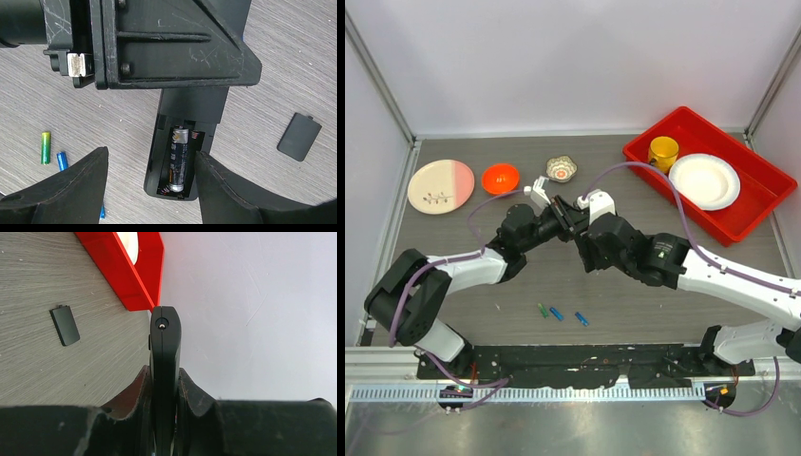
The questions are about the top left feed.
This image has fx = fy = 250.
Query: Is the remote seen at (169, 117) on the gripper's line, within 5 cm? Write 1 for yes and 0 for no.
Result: 1
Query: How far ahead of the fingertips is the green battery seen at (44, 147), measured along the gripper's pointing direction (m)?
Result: 0.105
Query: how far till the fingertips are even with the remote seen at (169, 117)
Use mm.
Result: 15
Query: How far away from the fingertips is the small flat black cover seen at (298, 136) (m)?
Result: 0.257
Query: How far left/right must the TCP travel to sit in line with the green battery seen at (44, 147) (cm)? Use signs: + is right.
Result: -14.4
